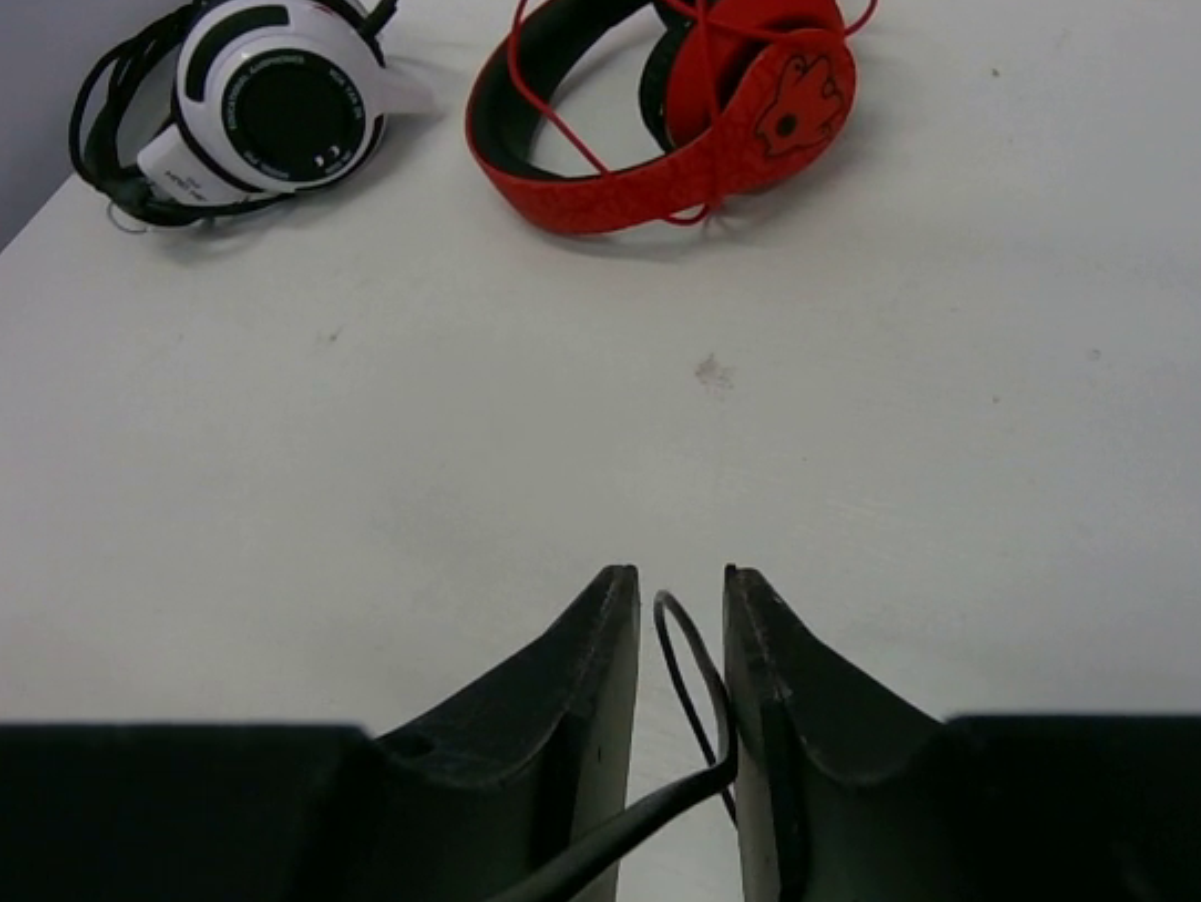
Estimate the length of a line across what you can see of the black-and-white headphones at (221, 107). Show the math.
Physical size ≈ 16.2 cm
Endpoints: (108, 197), (357, 0)
Size in pixels = √((357 − 108)² + (197 − 0)²) = 318 px
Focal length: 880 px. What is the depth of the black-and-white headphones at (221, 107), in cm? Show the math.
Depth = focal length × physical size / size in pixels = 880 × 16.2 / 318 = 44.8 cm
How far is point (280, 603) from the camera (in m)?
0.346
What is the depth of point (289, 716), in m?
0.319
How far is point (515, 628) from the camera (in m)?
0.314
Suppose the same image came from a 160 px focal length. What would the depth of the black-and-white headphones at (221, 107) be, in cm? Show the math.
Depth = focal length × physical size / size in pixels = 160 × 16.2 / 318 = 8.2 cm
